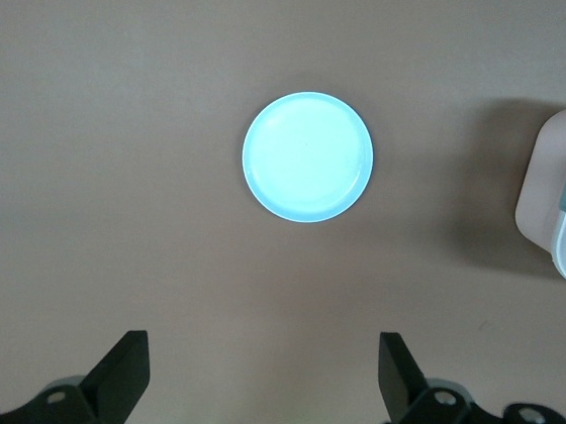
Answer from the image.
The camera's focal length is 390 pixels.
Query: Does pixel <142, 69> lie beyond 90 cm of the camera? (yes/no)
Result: No
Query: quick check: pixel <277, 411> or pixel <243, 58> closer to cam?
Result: Pixel <243, 58>
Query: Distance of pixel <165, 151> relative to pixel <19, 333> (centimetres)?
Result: 40.3 cm
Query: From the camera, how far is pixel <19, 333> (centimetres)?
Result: 65.7 cm
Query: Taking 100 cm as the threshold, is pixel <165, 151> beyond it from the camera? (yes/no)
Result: No
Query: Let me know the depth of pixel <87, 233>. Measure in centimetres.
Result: 61.2 cm
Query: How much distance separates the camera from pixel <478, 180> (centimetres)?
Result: 57.2 cm
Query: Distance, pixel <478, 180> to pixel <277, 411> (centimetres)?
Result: 50.3 cm
